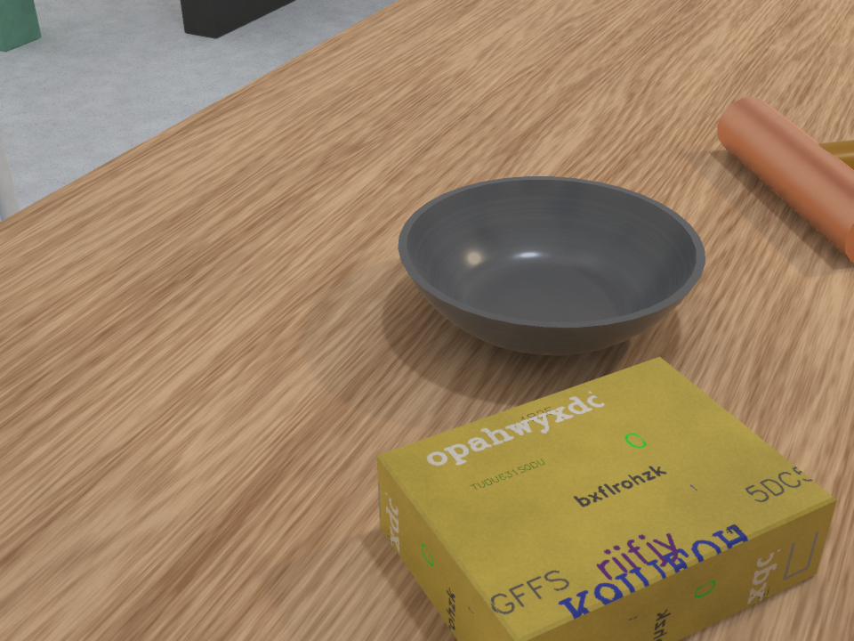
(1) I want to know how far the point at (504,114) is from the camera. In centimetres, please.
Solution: The camera's distance to the point at (504,114) comes out to 53.4 centimeters.
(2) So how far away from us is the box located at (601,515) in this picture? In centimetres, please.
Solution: In this image, the depth of the box located at (601,515) is roughly 25.4 centimeters.
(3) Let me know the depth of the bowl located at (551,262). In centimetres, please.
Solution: From the viewpoint of this photo, the bowl located at (551,262) is 40.1 centimeters away.
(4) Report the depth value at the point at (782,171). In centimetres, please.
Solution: The picture puts the point at (782,171) at a depth of 43.6 centimeters.
